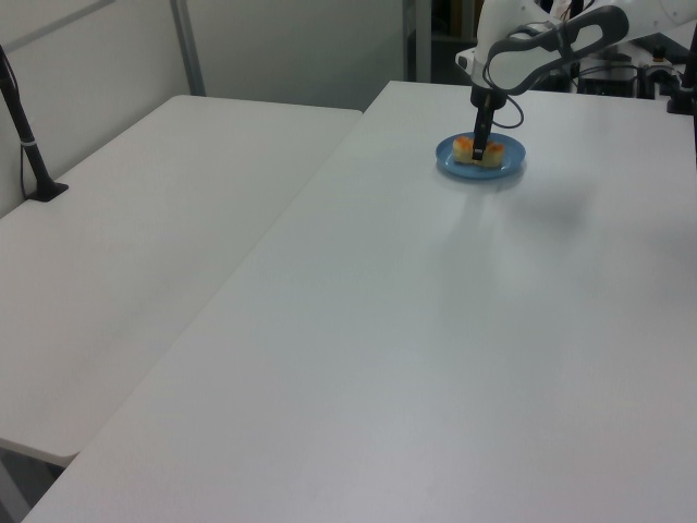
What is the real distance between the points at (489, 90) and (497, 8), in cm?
18.6
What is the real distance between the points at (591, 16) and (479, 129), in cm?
35.5
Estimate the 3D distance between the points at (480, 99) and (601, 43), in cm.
32.4
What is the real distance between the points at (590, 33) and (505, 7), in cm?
20.2
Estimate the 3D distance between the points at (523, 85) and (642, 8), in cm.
22.2
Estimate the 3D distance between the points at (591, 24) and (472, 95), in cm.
34.7
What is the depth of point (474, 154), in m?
1.44
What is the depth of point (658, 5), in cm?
100.1
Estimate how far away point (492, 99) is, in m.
1.34
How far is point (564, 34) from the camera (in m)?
1.08
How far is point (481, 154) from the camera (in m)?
1.43
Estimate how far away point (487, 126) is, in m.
1.35
